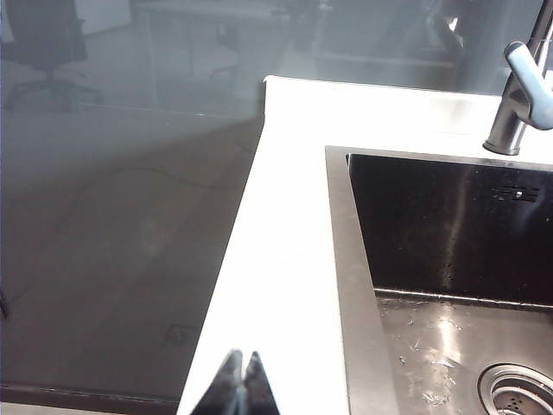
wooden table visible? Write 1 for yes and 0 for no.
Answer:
0
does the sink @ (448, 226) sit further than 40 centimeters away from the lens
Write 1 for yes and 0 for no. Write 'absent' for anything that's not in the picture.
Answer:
1
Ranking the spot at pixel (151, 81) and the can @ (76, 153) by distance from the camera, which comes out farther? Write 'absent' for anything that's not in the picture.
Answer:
absent
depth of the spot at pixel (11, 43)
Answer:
56.6 centimeters.
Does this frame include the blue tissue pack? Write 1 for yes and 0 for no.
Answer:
0
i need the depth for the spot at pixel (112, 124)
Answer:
62.0 centimeters.
